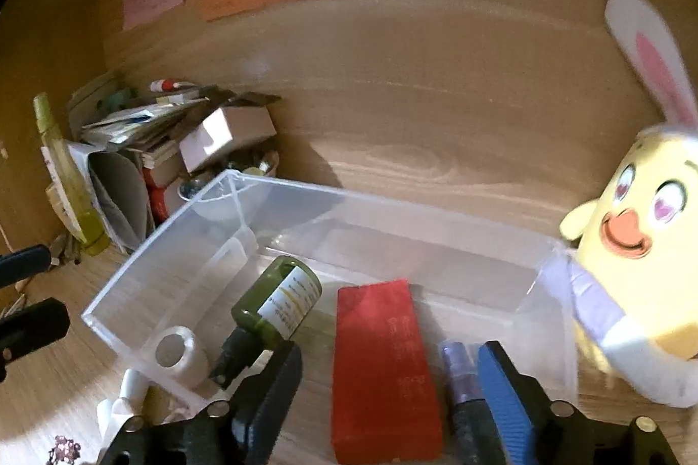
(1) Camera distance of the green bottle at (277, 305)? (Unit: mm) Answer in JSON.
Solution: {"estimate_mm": 180}
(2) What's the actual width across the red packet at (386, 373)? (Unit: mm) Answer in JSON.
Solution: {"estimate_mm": 57}
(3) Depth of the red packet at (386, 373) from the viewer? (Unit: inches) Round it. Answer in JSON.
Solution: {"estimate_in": 7}
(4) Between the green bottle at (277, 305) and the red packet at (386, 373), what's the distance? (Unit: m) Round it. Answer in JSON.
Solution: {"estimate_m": 0.08}
